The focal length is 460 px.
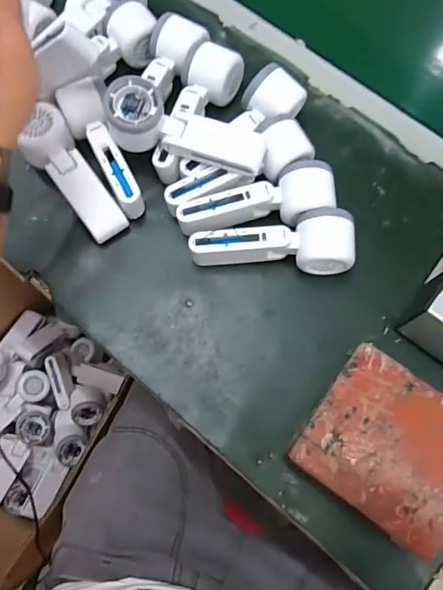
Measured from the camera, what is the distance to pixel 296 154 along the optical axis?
0.495 meters

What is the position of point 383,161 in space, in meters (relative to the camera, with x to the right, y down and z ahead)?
(0.189, -0.156, 0.539)

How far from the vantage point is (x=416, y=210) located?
1.700 feet

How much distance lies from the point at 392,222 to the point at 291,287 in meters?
0.139

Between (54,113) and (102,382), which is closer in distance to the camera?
(54,113)

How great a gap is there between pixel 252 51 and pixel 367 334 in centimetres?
38.0

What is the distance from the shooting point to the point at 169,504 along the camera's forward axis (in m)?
0.554

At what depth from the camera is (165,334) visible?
18.90 inches

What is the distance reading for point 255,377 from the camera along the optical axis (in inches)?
18.38

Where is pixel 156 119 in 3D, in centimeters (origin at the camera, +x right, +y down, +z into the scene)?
(-6.5, -17.6, 46.2)

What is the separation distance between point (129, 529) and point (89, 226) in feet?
1.162

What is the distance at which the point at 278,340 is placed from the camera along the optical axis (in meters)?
0.481

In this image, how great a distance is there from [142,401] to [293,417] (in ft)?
0.696

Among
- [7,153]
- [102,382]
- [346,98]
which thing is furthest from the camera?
[102,382]

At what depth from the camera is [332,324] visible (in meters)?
0.490

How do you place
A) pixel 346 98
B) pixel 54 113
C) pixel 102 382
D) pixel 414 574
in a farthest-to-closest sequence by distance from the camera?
pixel 102 382 → pixel 346 98 → pixel 54 113 → pixel 414 574

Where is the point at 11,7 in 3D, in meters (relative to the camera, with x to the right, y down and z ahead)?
(-0.160, -0.219, 0.351)

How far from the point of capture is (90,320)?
0.478m

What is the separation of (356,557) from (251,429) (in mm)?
147

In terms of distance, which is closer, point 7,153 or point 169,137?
point 7,153

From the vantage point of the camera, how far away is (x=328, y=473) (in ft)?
1.323

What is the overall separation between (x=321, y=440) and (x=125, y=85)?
390 mm

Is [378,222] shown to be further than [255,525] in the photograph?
No
